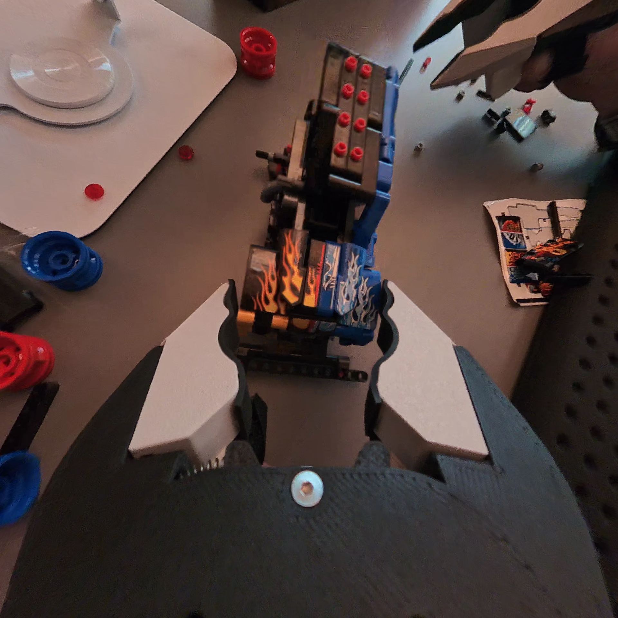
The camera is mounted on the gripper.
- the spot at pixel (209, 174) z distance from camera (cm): 20.0
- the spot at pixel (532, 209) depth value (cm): 25.9
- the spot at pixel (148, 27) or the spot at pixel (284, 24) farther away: spot at pixel (284, 24)
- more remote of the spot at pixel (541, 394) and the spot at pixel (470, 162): spot at pixel (470, 162)
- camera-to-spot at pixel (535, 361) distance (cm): 20.6
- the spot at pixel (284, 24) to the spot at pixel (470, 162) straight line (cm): 22.9
